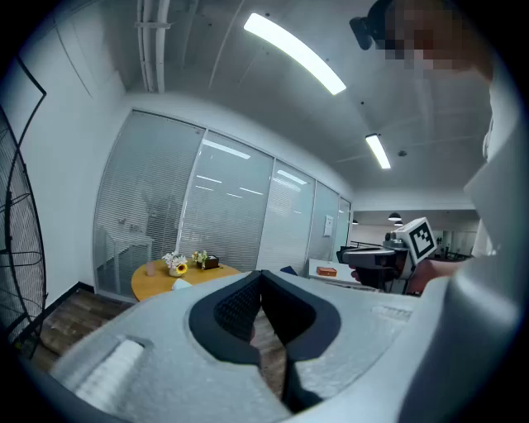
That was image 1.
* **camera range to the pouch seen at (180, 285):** 2.2 feet
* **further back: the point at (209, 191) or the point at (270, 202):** the point at (270, 202)
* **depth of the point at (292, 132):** 7.5 feet
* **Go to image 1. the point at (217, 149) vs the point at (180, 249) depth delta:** 0.8 feet
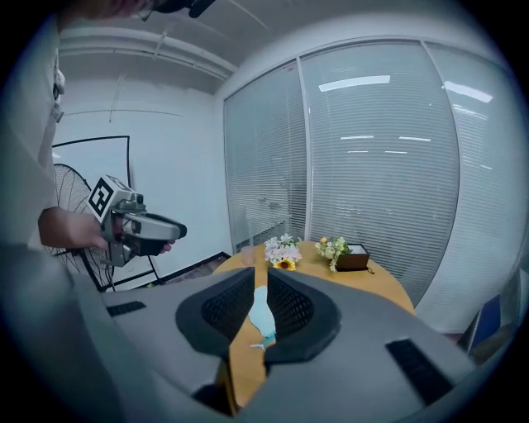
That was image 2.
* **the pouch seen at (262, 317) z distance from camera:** 1.2 feet
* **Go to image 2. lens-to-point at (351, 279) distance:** 1.7 feet
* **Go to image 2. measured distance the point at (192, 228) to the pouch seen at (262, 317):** 5.1 feet
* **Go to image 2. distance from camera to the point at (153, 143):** 3.5 feet
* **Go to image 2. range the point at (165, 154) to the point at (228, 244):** 5.0 feet
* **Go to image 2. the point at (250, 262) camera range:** 2.3 feet
